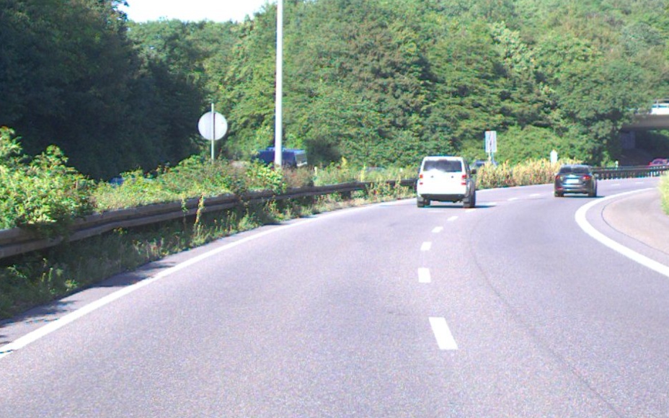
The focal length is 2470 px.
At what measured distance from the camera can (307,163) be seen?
70483 mm

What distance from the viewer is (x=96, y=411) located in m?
15.2

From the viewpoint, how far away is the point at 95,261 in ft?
105

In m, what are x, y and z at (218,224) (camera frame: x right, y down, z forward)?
(-2.32, 0.30, 49.46)

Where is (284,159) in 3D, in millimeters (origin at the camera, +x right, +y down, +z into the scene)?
(-1365, -1335, 67668)

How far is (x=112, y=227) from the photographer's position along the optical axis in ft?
113

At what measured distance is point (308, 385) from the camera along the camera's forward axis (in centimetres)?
1723

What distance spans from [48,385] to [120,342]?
3.96 metres

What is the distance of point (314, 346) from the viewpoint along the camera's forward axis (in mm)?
20549

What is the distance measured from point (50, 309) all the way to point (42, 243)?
3.15 meters

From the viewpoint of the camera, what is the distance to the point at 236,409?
1547 cm

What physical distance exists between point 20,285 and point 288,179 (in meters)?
39.7

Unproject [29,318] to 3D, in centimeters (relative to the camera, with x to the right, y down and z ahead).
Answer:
(-290, 103, 2360)

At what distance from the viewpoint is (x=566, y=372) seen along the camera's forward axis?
18.6 meters

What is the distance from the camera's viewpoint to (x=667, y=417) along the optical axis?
1534cm
